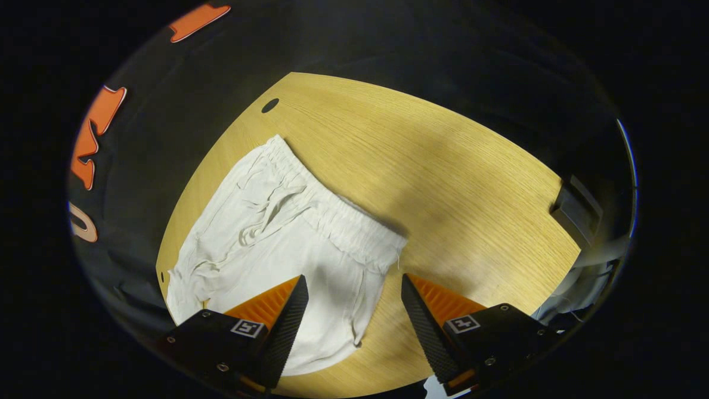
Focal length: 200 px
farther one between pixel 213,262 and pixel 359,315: Pixel 213,262.
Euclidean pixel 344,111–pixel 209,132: 397 mm.
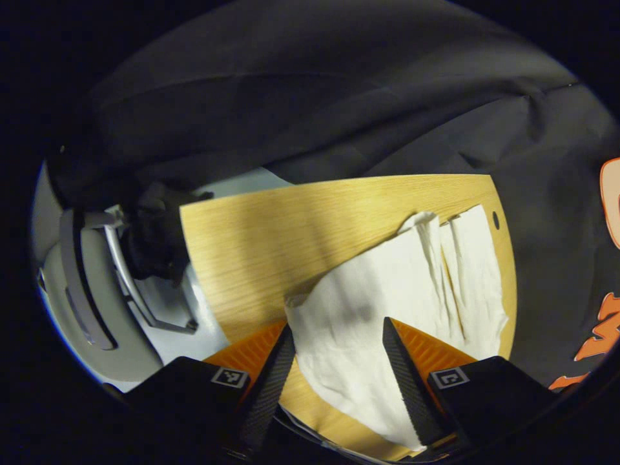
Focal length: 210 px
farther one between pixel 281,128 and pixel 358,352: Pixel 281,128.
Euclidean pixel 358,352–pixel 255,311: 89 mm.
